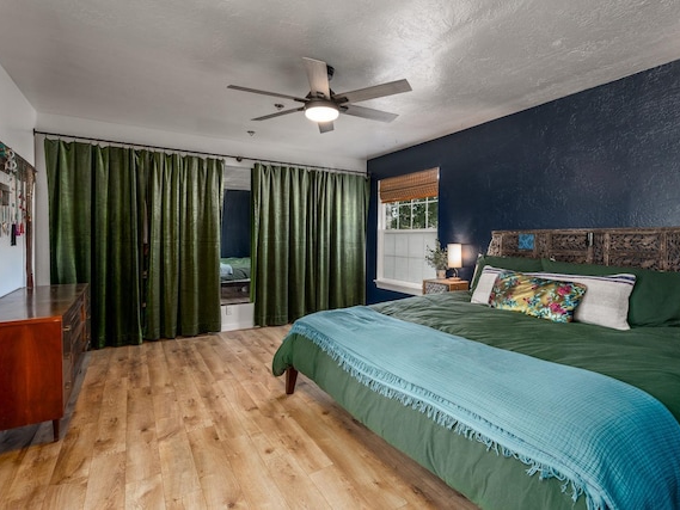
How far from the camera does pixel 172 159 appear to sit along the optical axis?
14.0ft

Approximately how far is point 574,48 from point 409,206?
2.91 metres

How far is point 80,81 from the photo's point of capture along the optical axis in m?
2.99

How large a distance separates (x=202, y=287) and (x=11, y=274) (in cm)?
182

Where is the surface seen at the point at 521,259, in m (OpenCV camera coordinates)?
(1.64, 0.04, 3.29)

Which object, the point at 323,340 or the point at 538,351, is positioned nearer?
the point at 538,351

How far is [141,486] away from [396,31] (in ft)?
9.22

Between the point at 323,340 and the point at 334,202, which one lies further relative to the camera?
the point at 334,202

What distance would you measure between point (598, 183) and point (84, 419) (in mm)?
4169

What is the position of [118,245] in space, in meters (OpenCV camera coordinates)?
(-2.36, -0.10, 3.99)

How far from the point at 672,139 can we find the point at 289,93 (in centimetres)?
288

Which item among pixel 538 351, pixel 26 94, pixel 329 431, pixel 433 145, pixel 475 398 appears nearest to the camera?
pixel 475 398

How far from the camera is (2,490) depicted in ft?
5.80

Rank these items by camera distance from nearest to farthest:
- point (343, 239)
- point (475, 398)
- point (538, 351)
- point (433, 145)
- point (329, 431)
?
point (475, 398), point (538, 351), point (329, 431), point (433, 145), point (343, 239)

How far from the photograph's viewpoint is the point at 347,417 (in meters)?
2.49

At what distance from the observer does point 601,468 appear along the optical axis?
1062 mm

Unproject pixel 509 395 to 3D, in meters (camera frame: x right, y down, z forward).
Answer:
(0.63, 0.52, 1.36)

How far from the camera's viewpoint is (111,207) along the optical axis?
4.00 metres

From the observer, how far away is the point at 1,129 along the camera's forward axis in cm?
274

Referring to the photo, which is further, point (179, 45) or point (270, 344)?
point (270, 344)

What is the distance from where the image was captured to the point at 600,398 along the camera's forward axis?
127cm

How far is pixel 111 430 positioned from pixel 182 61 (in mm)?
2490

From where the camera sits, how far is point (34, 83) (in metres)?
3.04
